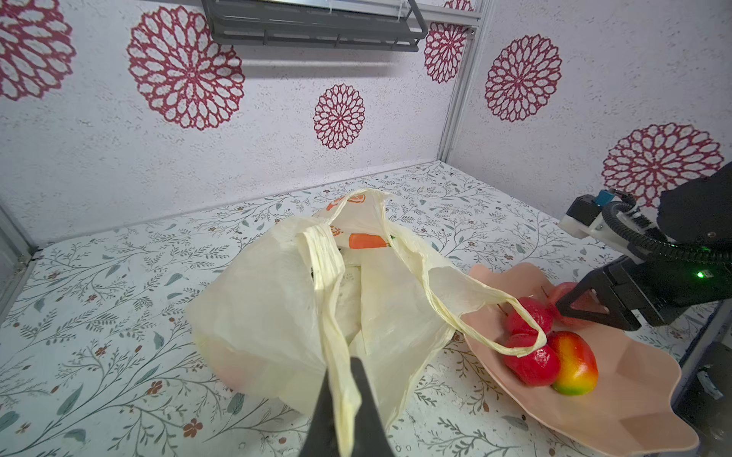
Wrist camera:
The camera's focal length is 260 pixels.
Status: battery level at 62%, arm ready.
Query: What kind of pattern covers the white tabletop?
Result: Floral
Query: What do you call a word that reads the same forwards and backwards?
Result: A palindrome
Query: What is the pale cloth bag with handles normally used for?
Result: It is normally used for carrying things such as groceries.
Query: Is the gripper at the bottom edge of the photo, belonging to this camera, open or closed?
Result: Nearly or fully closed
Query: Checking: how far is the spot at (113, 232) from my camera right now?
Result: The distance from the camera to the spot at (113, 232) comes out to 53.2 centimetres.
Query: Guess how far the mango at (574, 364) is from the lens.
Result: The distance from the camera to the mango at (574, 364) comes out to 32.0 centimetres.
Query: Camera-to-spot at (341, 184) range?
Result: The spot at (341, 184) lies at roughly 75.1 centimetres from the camera.
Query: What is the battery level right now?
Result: The battery level is 62%.
